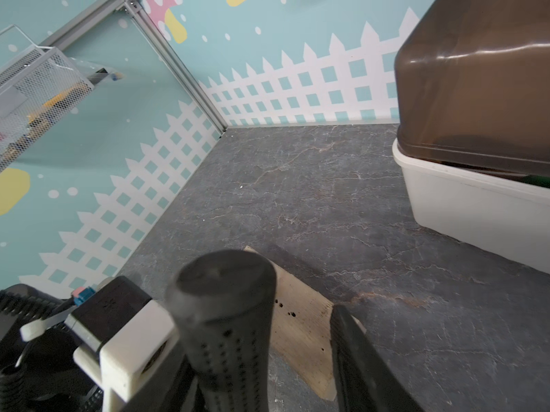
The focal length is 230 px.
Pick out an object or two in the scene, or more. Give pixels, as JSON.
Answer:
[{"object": "rounded butt", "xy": [224, 282]}]

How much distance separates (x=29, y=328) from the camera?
0.136 metres

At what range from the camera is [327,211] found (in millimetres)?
400

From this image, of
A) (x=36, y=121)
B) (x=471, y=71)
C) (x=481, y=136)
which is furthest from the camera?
(x=36, y=121)

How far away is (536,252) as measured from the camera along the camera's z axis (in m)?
0.214

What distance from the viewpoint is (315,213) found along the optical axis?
1.344ft

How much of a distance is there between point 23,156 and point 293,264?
0.652m

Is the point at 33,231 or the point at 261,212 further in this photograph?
the point at 33,231

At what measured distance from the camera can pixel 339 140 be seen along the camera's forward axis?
48.1 cm

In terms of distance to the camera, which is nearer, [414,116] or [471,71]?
[471,71]

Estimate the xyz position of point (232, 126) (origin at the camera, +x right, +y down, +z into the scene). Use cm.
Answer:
(-15.5, -27.1, 82.5)

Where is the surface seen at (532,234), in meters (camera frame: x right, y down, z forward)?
(0.210, 0.022, 0.197)

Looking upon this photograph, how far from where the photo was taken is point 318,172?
45.9cm

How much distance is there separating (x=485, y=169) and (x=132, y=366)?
260 mm

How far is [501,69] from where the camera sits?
0.442 ft

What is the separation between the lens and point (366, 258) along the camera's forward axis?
326 millimetres

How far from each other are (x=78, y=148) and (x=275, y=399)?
68.5 centimetres

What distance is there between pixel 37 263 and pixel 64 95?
399mm
